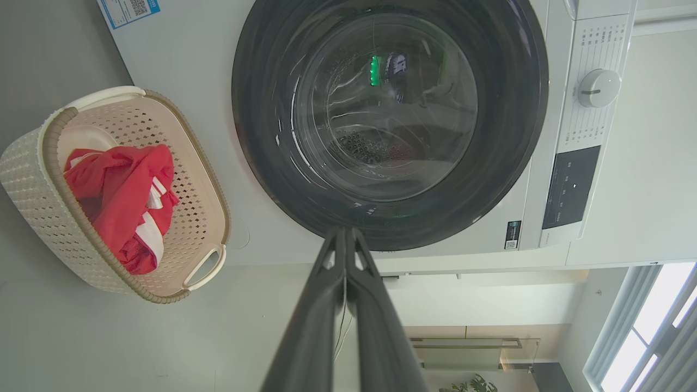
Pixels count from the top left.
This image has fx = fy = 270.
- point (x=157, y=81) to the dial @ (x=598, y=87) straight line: 69.7 cm.
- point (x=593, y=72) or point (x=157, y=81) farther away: Point (x=157, y=81).
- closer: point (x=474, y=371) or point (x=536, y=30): Point (x=536, y=30).
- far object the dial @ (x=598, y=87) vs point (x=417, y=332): Point (x=417, y=332).
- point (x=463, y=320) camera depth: 377.5 cm.
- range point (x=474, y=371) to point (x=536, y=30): 480.0 cm.
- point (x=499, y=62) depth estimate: 37.0 cm.
